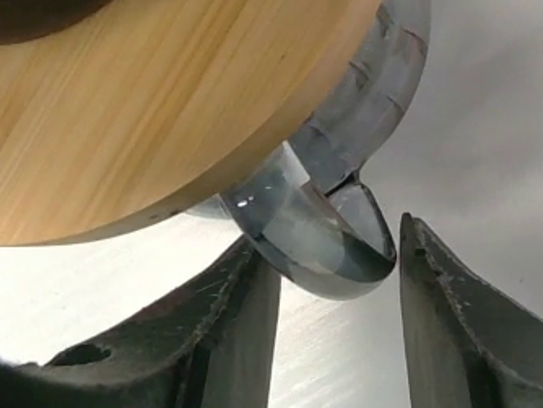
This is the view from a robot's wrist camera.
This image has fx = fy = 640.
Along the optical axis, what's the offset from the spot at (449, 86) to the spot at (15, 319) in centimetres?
4.2 centimetres.
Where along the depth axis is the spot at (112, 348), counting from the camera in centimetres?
8.1 centimetres.
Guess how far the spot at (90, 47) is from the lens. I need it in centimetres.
9.1 centimetres.
